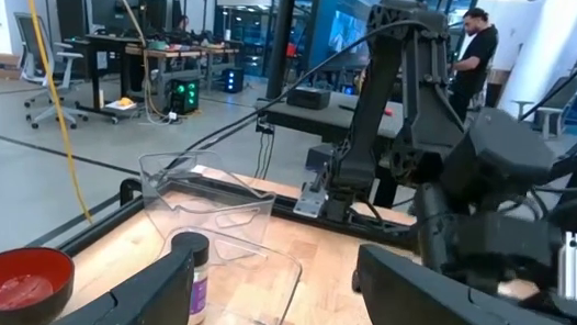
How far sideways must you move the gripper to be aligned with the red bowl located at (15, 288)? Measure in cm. 27.4 centimetres left
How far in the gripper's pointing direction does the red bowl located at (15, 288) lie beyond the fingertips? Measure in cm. 25.3 centimetres
